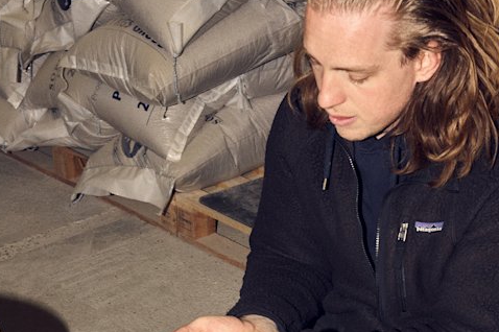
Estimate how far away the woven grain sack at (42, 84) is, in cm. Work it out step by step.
Endpoints: (57, 51), (39, 109)
True size ≈ 20.5 cm
Size in pixels = √((57 - 39)² + (109 - 51)²) = 61 px
Focal length ≈ 1060 px
Distance from the camera = focal length · true size / size in pixels = 1060 · 20.5 / 61 = 356.2 cm
